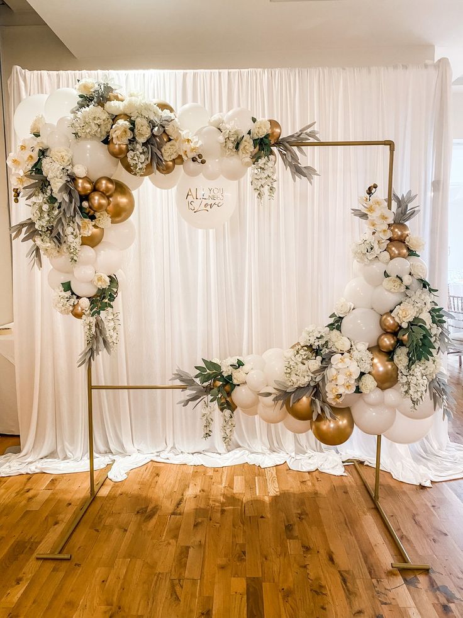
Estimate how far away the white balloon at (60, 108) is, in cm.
253.1
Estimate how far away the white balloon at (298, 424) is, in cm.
261.7
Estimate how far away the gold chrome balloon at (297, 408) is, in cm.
244.5
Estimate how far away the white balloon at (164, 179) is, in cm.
270.1
